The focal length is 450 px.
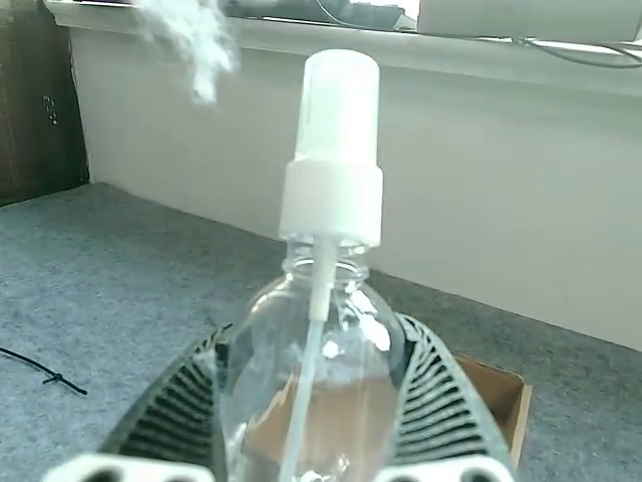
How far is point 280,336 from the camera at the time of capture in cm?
10.3

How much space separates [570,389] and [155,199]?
1.975 feet

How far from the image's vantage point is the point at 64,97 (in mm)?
671

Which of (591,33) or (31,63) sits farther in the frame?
(31,63)

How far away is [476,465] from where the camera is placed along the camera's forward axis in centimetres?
7.3

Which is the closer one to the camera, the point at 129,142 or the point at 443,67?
the point at 443,67

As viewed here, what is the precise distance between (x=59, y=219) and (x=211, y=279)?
0.893ft

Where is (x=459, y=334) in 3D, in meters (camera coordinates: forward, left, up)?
(0.454, -0.128, -0.093)

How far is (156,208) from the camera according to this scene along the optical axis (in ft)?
2.24

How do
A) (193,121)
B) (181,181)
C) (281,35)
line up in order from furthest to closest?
1. (181,181)
2. (193,121)
3. (281,35)

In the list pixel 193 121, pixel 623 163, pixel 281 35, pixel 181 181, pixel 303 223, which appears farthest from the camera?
pixel 181 181

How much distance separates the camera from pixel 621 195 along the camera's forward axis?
410 mm

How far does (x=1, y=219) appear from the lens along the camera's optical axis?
2.004 feet

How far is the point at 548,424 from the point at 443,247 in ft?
0.69

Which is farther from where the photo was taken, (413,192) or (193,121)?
(193,121)

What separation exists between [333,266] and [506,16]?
1.163 feet

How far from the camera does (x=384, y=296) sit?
506 millimetres

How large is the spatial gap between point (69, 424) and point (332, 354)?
1.019 feet

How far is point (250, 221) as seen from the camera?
0.63 m

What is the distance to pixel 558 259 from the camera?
1.498 feet

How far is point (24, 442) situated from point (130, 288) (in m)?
0.20

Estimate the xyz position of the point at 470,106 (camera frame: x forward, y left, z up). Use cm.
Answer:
(44.1, -13.5, 13.1)

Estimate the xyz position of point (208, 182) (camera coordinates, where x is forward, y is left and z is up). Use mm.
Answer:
(638, 175, 84)
